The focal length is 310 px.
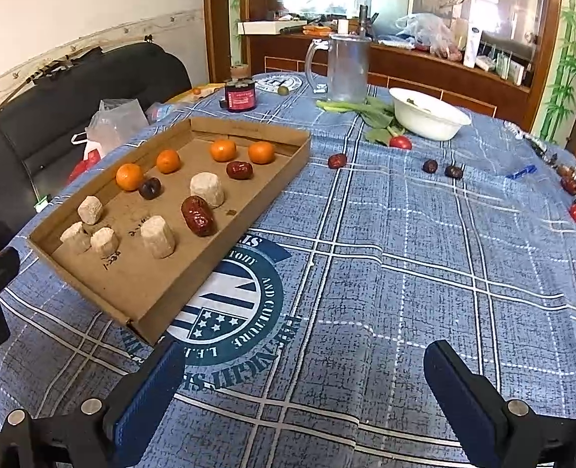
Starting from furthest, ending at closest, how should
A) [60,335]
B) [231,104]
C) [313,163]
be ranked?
[231,104] → [313,163] → [60,335]

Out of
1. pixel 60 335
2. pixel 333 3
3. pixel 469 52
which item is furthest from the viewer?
pixel 333 3

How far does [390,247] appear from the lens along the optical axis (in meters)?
0.28

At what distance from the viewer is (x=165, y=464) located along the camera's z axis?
136 millimetres

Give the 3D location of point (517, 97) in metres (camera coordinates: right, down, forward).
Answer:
(0.766, -0.483, 0.751)

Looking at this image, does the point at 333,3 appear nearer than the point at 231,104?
No

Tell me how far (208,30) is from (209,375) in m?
1.64

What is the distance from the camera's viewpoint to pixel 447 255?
267 mm

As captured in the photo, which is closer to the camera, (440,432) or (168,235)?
(440,432)

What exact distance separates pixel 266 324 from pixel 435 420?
13.9 centimetres

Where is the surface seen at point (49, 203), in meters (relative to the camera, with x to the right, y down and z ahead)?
(-0.338, -0.049, 0.337)

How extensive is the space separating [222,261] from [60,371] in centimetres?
17.2

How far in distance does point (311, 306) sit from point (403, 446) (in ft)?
0.41

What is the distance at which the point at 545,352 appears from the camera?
178 mm

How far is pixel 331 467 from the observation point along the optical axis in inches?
5.30

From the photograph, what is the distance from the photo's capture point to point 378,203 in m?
0.32

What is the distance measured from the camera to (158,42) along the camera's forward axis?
4.244 ft

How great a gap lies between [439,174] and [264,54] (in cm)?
115.6

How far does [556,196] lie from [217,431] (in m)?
0.55

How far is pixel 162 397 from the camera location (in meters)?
0.08

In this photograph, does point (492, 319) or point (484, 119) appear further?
point (484, 119)

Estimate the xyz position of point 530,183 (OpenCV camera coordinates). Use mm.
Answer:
(397, -91, 386)

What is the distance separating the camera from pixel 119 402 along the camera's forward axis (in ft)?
0.21
